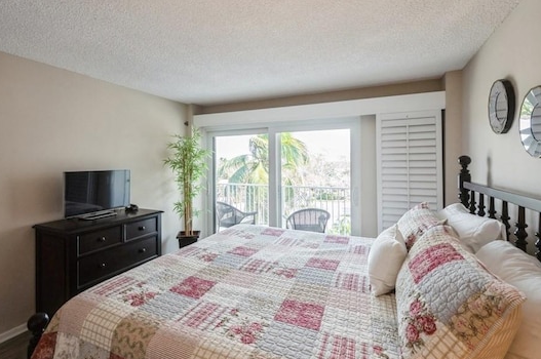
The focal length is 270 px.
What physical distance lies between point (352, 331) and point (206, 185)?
3580 millimetres

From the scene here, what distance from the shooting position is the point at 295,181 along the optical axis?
14.0ft

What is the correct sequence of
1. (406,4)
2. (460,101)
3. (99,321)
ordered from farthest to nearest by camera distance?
(460,101) → (406,4) → (99,321)

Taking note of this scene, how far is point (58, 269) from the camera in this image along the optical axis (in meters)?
2.27

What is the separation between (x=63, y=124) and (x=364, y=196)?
3.52m

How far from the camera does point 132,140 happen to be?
3334mm

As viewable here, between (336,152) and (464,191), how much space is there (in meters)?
1.63

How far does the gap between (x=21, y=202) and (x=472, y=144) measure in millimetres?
4107

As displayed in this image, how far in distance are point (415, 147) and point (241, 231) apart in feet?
7.03

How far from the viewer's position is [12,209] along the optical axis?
2.22 meters

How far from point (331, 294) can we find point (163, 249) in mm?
3022

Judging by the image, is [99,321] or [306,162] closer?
[99,321]

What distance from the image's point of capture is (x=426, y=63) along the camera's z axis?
266 centimetres

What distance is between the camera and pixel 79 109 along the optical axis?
2699mm

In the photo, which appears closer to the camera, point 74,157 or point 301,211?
point 74,157

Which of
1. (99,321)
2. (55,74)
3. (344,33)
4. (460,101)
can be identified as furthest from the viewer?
(460,101)

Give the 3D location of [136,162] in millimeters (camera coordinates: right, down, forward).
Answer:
(-1770, -226, 3401)

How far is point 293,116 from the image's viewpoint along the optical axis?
3654 mm

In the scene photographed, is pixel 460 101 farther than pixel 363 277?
Yes

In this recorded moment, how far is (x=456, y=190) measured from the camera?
120 inches

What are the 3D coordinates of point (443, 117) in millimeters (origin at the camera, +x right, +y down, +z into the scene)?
(1868, -687, 3102)

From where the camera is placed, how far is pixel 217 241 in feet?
7.99

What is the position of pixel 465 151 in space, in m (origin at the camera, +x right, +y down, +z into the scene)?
(1.90, -0.29, 2.84)
